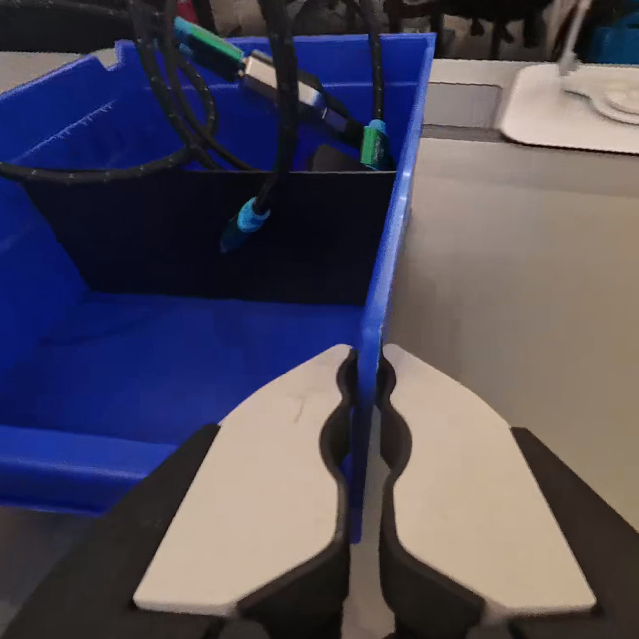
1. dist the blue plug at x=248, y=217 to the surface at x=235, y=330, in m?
0.062
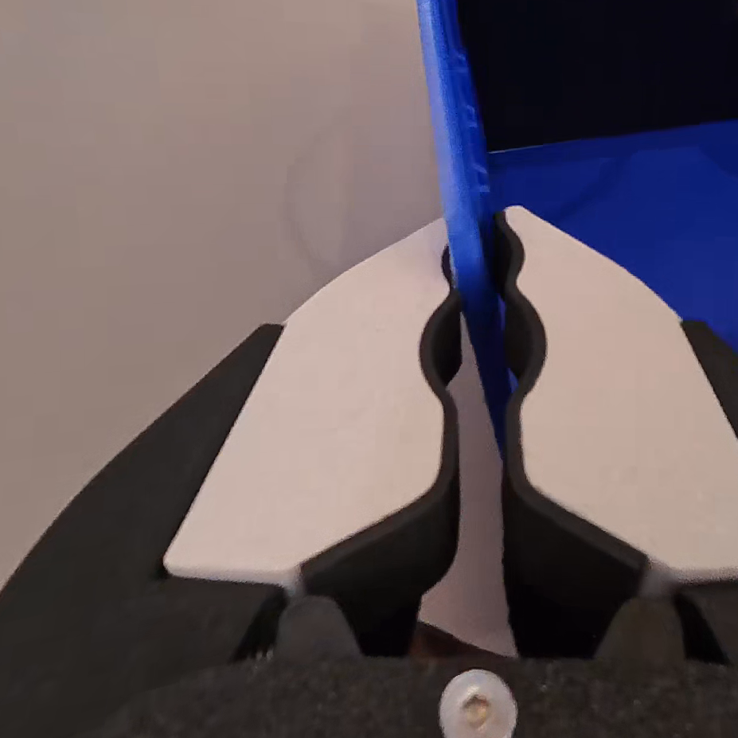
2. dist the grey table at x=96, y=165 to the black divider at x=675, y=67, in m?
0.259
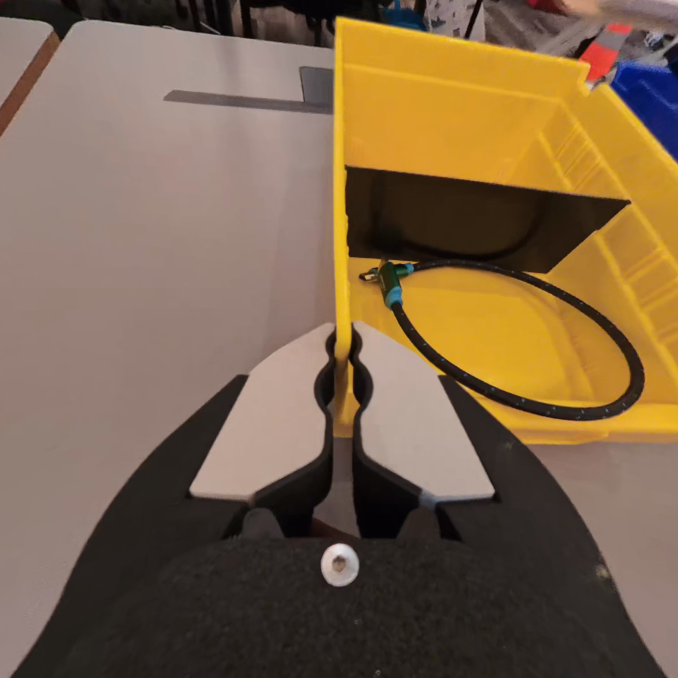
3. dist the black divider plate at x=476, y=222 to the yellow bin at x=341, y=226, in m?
0.138
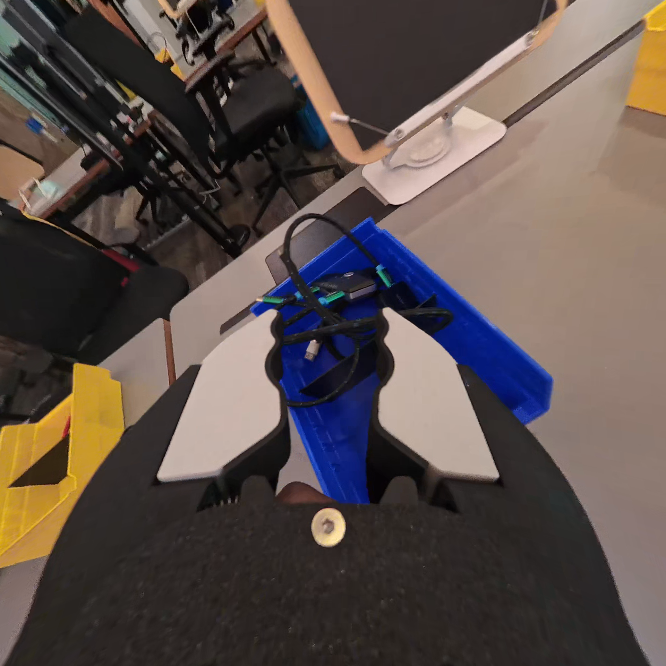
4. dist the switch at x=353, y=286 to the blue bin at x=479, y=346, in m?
0.152
